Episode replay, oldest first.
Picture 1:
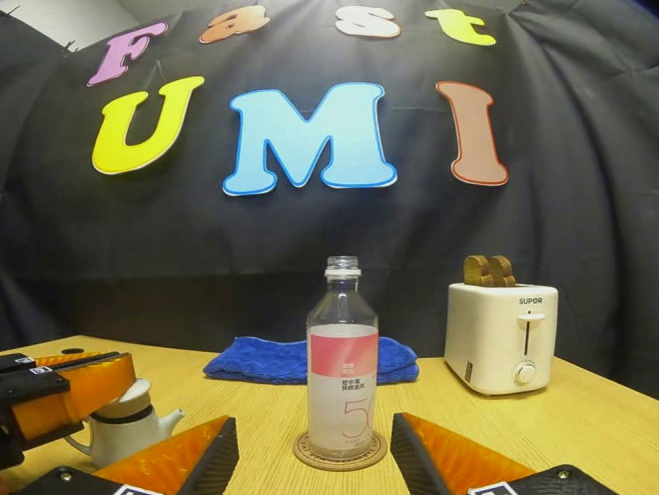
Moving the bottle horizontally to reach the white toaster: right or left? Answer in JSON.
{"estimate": "right"}
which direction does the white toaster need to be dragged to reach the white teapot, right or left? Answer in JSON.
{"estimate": "left"}
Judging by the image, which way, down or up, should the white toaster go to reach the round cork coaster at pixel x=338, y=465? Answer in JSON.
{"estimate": "down"}
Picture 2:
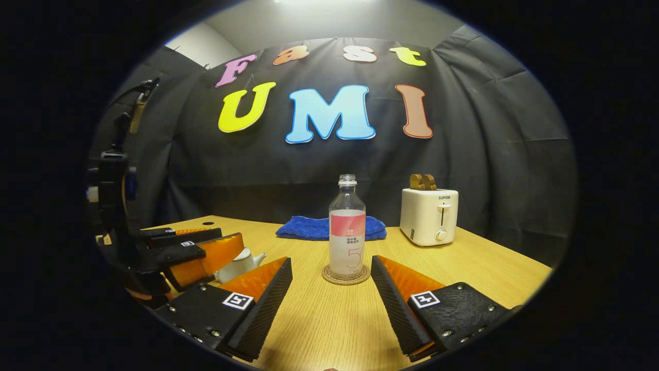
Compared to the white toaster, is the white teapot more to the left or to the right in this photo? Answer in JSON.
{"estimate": "left"}
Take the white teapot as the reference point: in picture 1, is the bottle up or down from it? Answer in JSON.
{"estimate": "up"}
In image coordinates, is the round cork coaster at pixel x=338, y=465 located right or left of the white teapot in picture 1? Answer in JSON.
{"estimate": "right"}
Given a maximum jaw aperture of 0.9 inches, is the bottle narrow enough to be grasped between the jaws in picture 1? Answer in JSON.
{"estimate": false}
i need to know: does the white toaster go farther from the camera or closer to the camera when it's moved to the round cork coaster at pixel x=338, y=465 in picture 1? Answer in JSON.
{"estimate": "closer"}
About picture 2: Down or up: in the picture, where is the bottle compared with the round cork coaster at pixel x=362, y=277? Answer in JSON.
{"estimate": "up"}
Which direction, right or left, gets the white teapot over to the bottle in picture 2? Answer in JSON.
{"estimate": "right"}
